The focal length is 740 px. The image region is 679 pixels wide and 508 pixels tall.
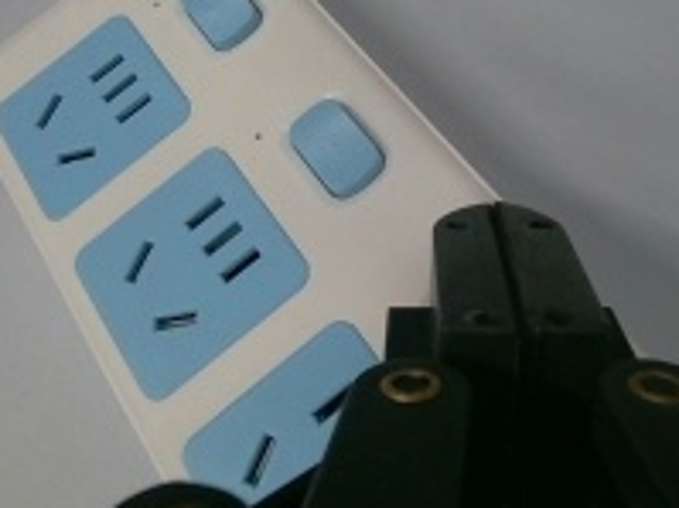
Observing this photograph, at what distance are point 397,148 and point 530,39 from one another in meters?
0.053

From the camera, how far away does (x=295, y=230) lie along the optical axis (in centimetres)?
12.7

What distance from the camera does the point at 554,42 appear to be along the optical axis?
154 mm

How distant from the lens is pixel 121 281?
134 millimetres

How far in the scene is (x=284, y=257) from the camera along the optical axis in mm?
126

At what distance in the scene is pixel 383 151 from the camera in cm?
12.6

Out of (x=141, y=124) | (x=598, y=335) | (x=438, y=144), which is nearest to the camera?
(x=598, y=335)

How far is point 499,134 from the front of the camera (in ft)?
0.499

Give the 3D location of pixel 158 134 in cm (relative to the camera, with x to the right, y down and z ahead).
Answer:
(-3.3, -2.3, 14.2)

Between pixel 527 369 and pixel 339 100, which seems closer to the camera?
pixel 527 369

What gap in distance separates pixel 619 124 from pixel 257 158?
0.072 meters

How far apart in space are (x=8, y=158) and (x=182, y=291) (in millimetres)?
51

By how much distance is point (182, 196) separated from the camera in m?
0.136

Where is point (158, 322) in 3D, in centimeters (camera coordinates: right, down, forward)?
(-3.0, 1.1, 12.9)

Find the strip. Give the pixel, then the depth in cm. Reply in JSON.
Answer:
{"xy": [209, 192], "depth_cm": 13.4}

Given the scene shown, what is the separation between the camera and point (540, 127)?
14.9 centimetres

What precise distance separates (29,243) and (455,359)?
13.4cm

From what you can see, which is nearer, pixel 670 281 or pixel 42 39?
pixel 670 281
